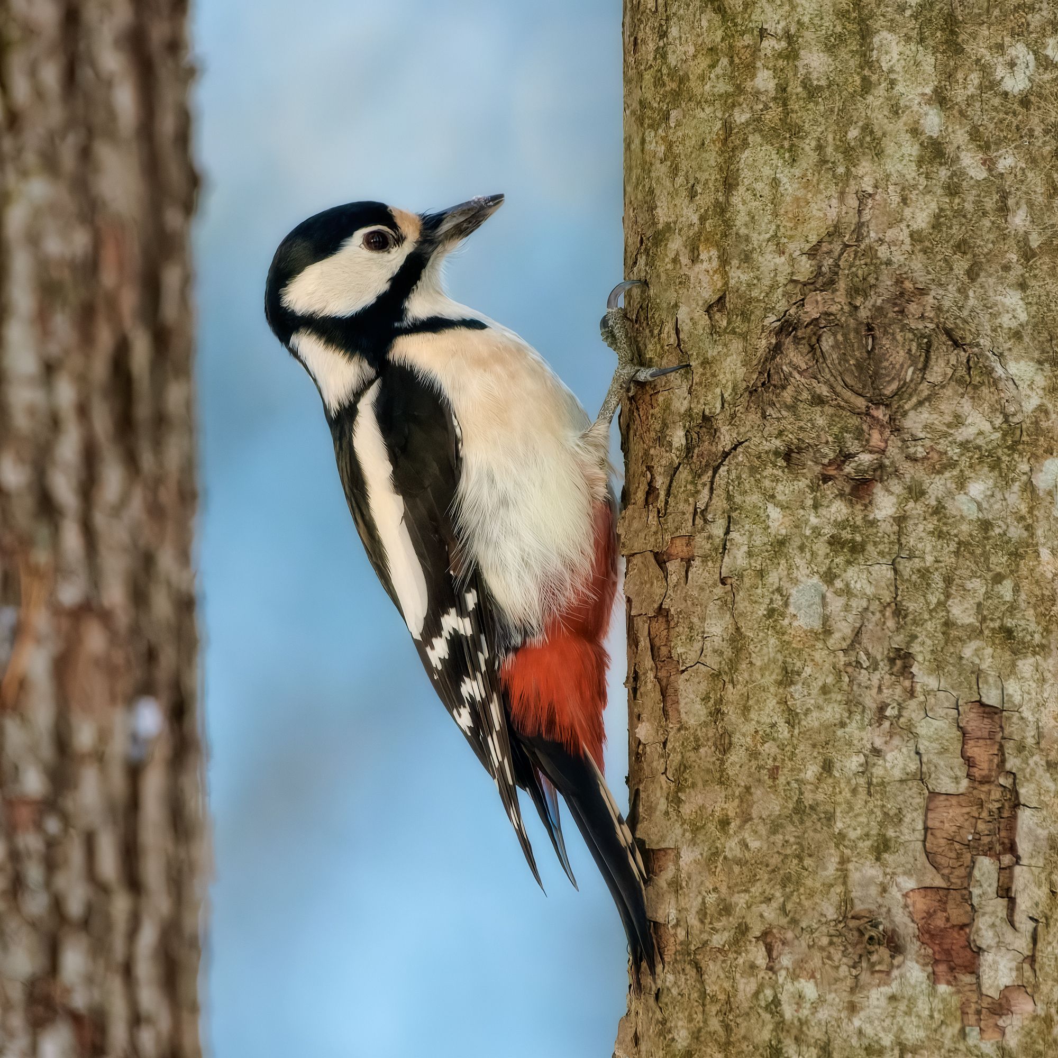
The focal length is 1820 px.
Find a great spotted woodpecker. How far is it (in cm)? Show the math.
Location: (471, 507)
Opposite edges: (359, 205), (650, 967)
Span in the image = √((650 - 359)² + (967 - 205)²) = 816 px
True span ≈ 20.5 cm
Depth = focal length · true span / span in the image = 1820 · 20.5 / 816 = 45.7 cm
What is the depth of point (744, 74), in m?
0.364
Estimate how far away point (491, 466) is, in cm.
45.3
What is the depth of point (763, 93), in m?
0.361
